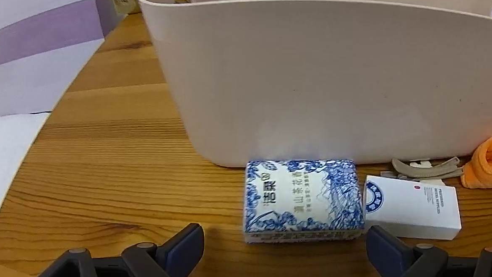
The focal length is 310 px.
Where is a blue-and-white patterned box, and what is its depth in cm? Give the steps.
Location: (293, 201)
Edges: (244, 201), (362, 200)
Span in pixels = √((362 - 244)² + (201 - 200)²) = 118 px
True span ≈ 6.3 cm
Depth = focal length × true span / span in pixels = 310 × 6.3 / 118 = 16.6 cm
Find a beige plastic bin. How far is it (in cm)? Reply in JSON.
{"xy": [312, 44], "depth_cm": 12.2}
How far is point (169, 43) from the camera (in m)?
0.126
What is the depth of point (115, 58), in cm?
31.3
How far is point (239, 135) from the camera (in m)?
0.170
